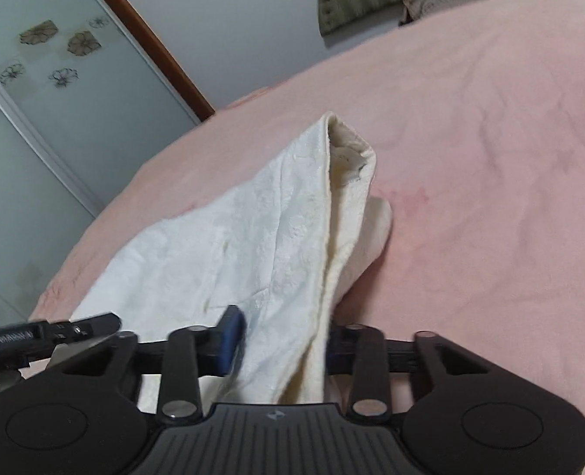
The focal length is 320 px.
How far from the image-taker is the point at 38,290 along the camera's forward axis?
82.2cm

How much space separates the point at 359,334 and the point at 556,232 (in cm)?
11.4

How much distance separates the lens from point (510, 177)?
15.8 centimetres

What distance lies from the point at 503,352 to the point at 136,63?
1.765 metres

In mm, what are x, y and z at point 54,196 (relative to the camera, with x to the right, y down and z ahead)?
(-838, -150, 927)

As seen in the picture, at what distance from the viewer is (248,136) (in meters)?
0.490

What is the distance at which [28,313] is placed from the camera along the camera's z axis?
773 mm

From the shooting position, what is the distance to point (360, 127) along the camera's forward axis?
1.002 feet

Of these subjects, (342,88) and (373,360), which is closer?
(373,360)

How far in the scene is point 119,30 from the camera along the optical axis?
1.263 m

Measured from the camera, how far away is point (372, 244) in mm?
163

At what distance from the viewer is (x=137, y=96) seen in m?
1.332

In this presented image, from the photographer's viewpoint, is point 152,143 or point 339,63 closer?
point 339,63

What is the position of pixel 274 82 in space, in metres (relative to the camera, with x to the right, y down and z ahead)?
(-0.081, -0.754, 1.471)

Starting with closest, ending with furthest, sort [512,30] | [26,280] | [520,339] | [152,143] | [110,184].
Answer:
[520,339], [512,30], [26,280], [110,184], [152,143]

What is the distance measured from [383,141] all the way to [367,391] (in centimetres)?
23.8

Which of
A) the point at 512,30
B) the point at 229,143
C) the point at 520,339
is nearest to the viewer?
the point at 520,339

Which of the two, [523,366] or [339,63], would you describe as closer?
[523,366]

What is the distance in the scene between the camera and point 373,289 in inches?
6.62

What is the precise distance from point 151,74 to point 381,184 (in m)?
1.633

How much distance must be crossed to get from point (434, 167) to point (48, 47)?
1.550 m

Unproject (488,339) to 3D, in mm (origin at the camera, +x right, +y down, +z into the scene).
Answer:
(81, 41, 112)

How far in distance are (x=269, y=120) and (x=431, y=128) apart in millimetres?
305
